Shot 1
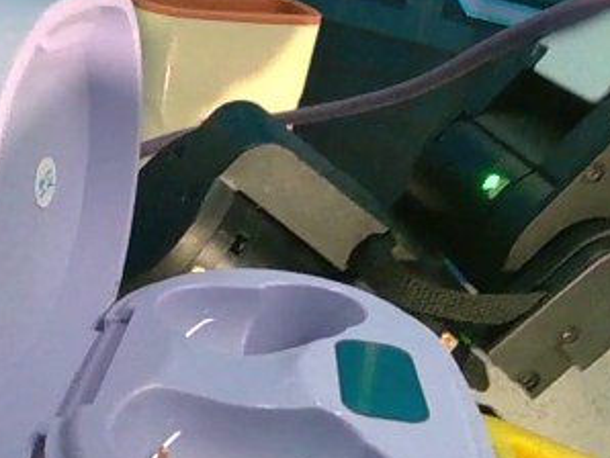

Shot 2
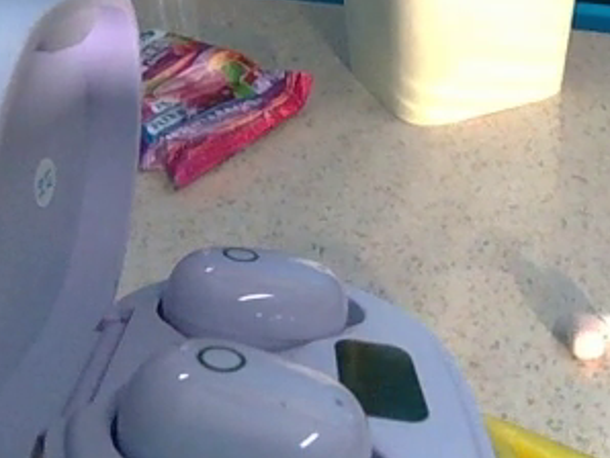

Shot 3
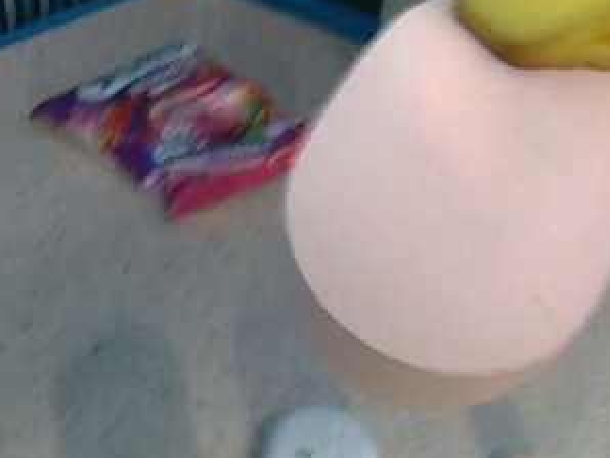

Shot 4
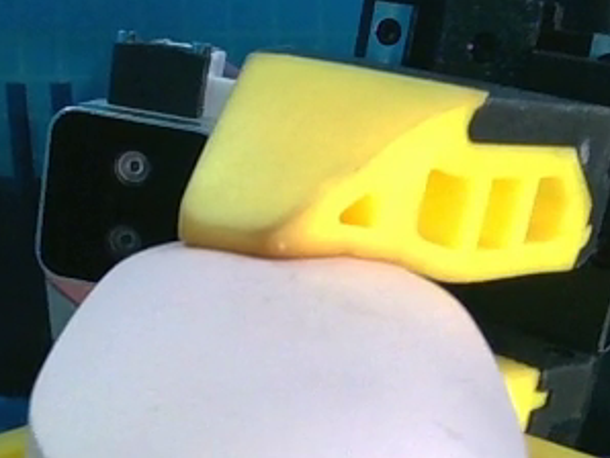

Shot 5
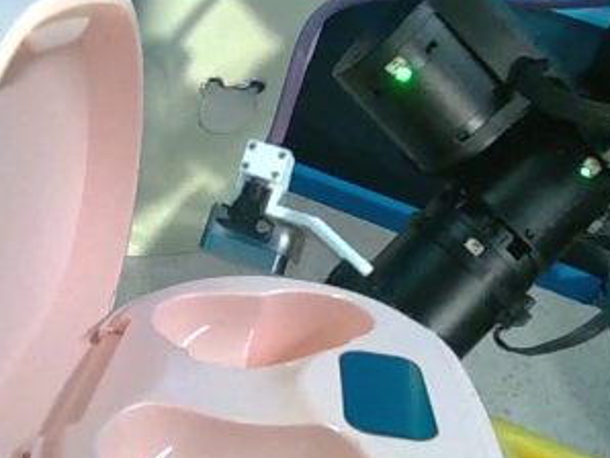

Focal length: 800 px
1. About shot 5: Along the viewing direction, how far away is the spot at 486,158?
338 mm
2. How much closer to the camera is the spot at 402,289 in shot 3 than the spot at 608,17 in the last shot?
536 mm
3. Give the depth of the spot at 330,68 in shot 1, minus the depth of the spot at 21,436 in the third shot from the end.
337 mm
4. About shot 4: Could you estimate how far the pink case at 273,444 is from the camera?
57 mm
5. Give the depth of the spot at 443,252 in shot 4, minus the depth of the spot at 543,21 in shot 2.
-380 mm
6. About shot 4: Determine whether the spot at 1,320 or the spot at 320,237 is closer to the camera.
The spot at 320,237
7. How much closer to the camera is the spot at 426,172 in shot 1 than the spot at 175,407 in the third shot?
103 mm
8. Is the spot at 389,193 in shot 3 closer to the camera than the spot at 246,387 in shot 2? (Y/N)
N
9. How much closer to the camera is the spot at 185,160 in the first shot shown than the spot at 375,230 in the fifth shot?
443 mm
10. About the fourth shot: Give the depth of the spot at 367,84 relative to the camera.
101 mm
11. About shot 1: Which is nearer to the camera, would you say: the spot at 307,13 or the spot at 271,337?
The spot at 271,337
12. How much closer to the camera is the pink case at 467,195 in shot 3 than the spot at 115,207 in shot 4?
88 mm
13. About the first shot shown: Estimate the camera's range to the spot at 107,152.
91 mm
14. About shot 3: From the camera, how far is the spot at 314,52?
674 mm
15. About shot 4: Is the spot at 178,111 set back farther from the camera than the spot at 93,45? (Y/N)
N
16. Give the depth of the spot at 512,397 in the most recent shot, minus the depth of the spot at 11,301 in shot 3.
114 mm
